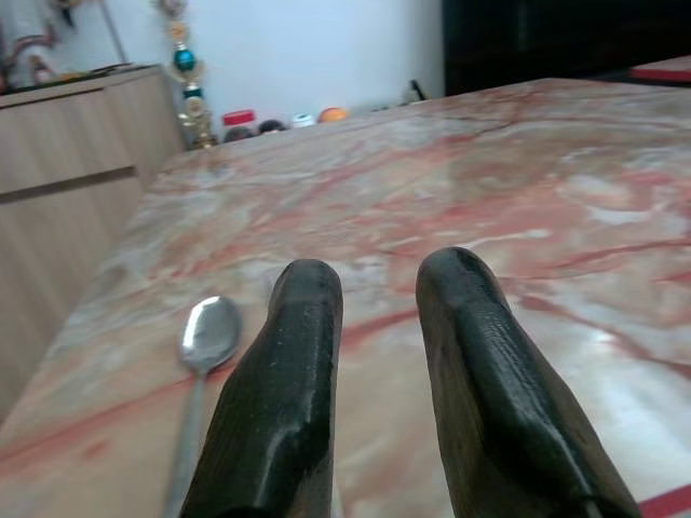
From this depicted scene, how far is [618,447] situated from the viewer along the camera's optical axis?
0.595ft

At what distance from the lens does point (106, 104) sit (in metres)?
0.823

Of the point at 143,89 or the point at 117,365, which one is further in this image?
the point at 143,89

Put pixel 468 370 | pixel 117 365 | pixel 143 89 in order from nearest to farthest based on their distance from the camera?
pixel 468 370 → pixel 117 365 → pixel 143 89

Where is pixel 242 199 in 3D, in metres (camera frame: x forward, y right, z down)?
(0.556, -0.137, -0.075)

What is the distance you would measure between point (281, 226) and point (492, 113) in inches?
18.83

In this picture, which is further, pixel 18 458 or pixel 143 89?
pixel 143 89

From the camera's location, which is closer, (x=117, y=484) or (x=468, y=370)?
(x=468, y=370)

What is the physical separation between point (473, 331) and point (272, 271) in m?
0.309

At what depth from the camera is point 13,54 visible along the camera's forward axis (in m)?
0.973

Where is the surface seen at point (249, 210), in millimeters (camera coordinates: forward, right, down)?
(510, -117, -55)

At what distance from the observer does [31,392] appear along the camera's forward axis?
0.927ft

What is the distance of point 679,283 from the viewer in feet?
0.874

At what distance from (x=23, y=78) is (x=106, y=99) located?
0.333m

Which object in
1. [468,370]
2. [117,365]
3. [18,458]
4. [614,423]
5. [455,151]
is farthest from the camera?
[455,151]

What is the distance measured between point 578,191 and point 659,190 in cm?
6.4

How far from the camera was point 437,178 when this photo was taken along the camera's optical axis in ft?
1.633

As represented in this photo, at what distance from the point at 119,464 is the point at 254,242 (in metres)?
0.243

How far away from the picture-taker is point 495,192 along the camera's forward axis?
0.435 m

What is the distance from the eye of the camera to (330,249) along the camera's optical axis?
1.264ft

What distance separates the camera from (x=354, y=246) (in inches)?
15.03

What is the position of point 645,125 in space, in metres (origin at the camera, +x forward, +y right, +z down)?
(0.551, 0.380, -0.169)

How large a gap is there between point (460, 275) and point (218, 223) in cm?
44.0
